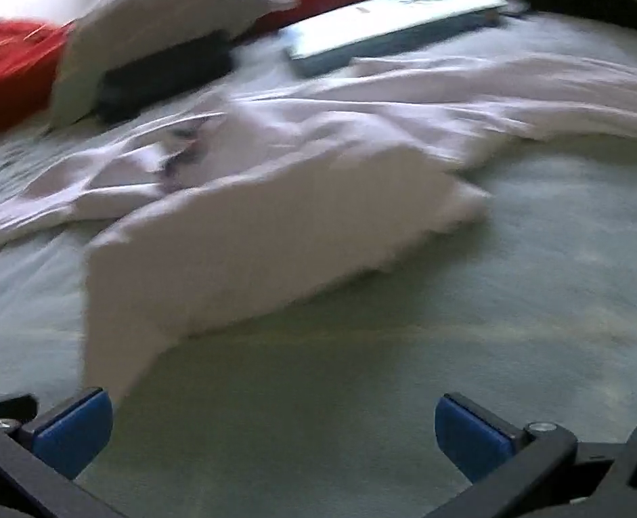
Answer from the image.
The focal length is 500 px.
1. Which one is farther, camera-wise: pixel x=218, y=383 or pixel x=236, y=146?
Pixel x=236, y=146 sits farther back.
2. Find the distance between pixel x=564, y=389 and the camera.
17.8 centimetres from the camera.
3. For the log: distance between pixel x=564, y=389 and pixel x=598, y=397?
Estimated: 1.5 centimetres.
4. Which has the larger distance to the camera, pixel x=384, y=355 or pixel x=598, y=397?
The farther one is pixel x=384, y=355.
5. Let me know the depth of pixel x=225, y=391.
Around 22.0 centimetres.
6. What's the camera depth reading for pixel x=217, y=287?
It's roughly 24.4 centimetres from the lens.
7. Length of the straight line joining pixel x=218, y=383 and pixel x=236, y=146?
My estimate is 12.8 centimetres.
